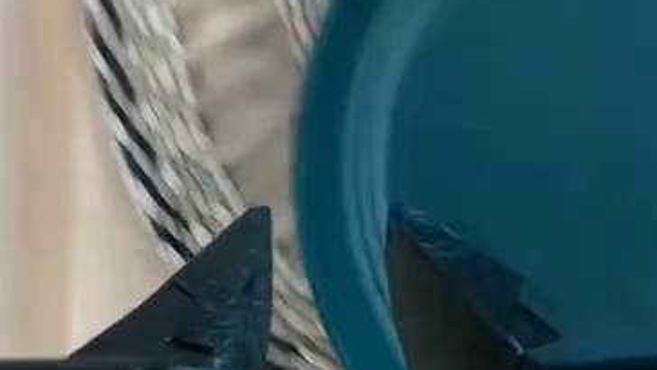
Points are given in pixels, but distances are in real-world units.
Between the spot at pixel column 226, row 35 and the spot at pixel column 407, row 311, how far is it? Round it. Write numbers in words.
Thirteen centimetres.

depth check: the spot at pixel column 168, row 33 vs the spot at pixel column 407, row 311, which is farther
The spot at pixel column 168, row 33.

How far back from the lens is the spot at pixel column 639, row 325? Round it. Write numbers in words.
Seventeen centimetres.

